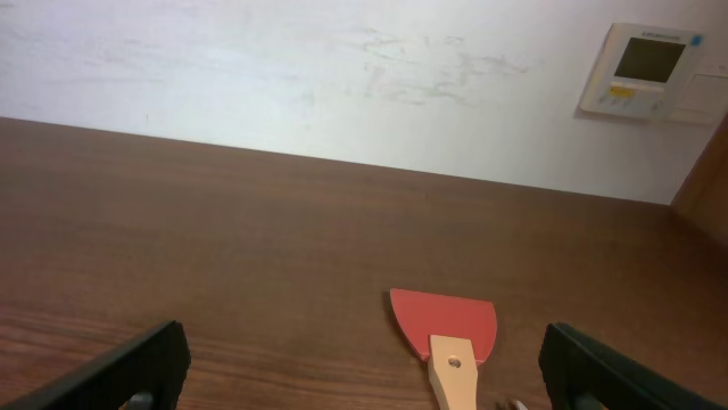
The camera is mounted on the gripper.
What depth does the camera see the point at column 634, row 165 at, in centimeters? Leave out the unit.
62.1
Where along the depth axis is the point at column 627, row 30, counting from the camera, in centimeters? Leave out the unit.
51.8
Which of these two is further from the camera: the wall control panel near column 639, row 71, the point at column 212, row 246?
wall control panel near column 639, row 71
